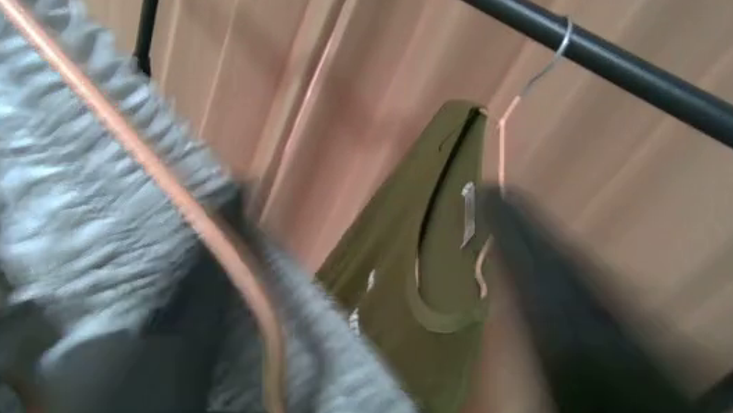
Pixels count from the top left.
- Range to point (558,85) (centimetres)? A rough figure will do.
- 60cm
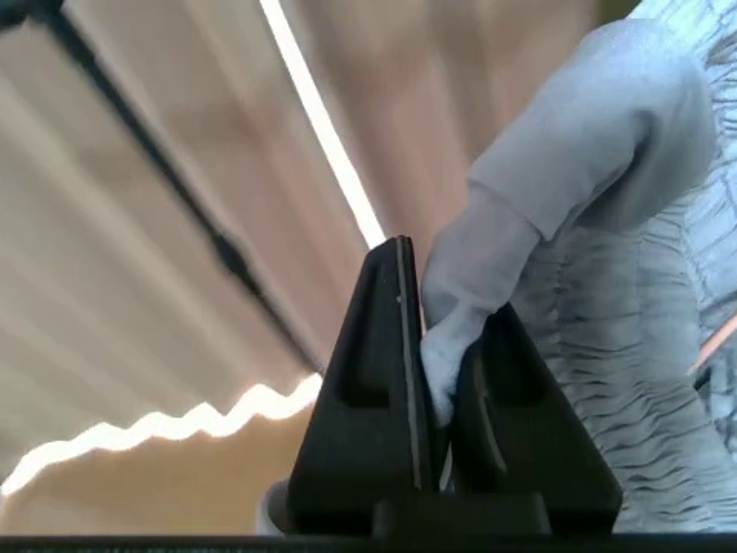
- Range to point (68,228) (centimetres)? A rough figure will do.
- 93cm
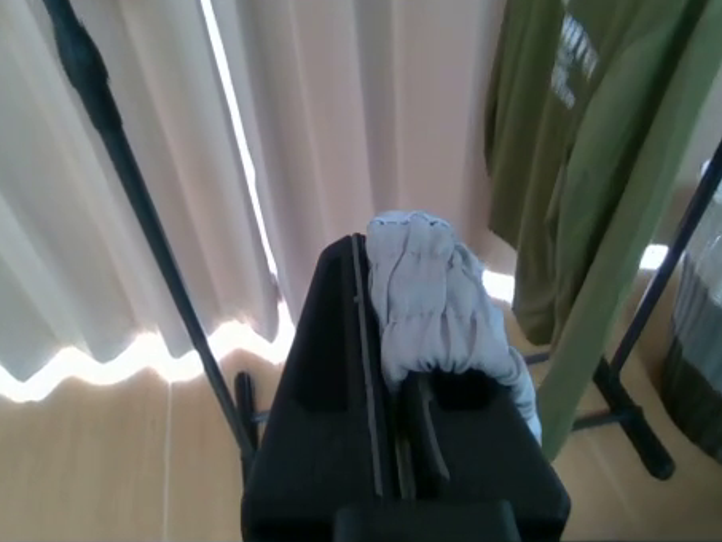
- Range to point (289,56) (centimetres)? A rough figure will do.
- 77cm
